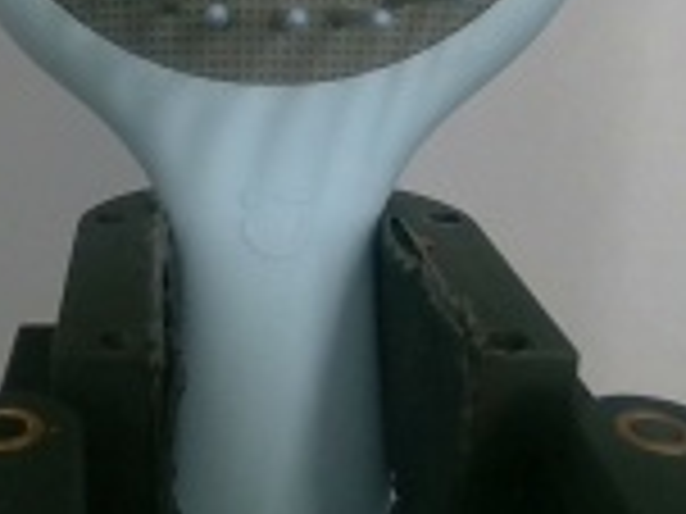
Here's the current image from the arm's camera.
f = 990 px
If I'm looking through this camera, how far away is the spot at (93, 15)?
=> About 4 in from the camera.
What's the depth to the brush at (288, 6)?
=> I'd say 4 in.
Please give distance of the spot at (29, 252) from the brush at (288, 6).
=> ~4 in
